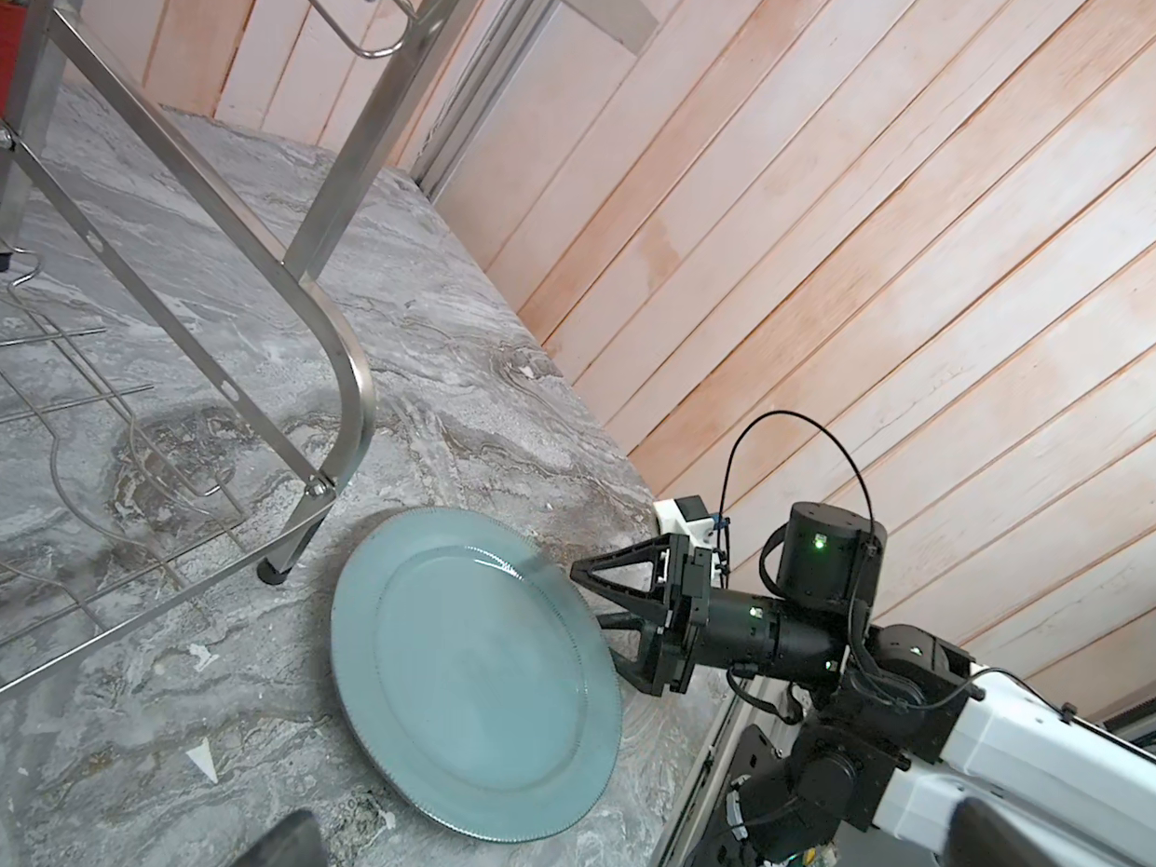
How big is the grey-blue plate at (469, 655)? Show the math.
Real span ≈ 22.2 cm
Edge pixels: (381, 526), (568, 826)
Apparent span = √((568 - 381)² + (826 - 526)²) = 354 px
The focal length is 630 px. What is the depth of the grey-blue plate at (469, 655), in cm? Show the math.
Depth = focal length × real span / apparent span = 630 × 22.2 / 354 = 39.5 cm
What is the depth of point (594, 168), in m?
0.80
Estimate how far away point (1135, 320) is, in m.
0.62
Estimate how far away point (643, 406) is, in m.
0.84
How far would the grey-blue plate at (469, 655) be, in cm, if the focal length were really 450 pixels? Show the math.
Depth = focal length × real span / apparent span = 450 × 22.2 / 354 = 28.2 cm
